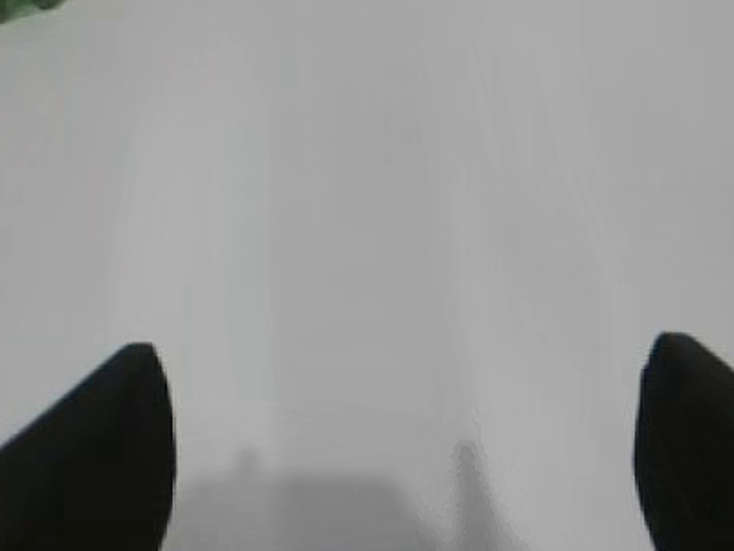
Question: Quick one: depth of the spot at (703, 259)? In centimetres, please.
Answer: 30

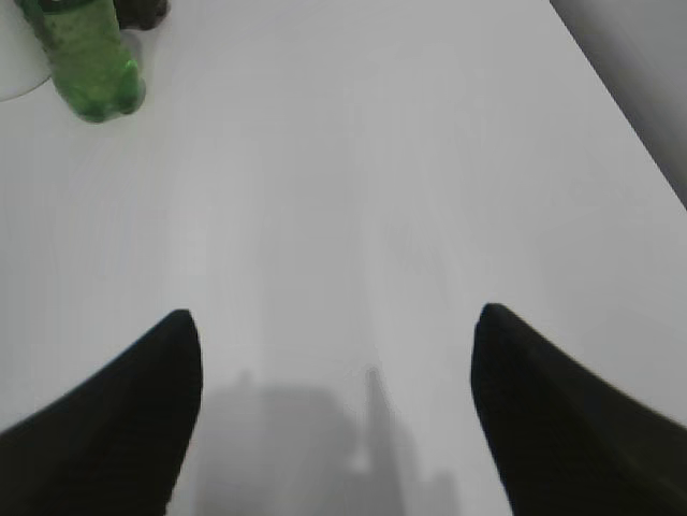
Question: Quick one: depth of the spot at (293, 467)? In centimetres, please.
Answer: 24

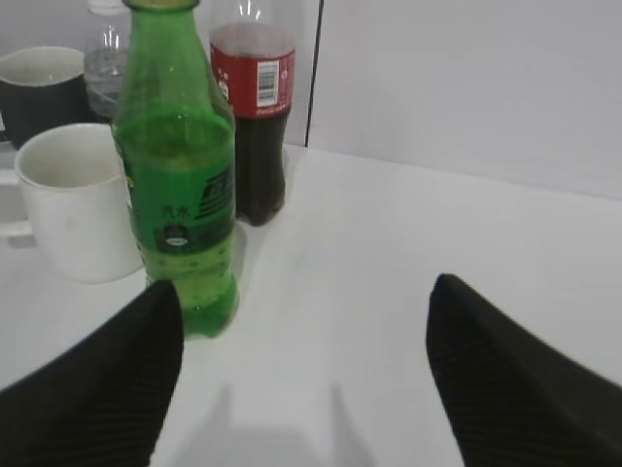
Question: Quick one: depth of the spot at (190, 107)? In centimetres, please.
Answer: 20

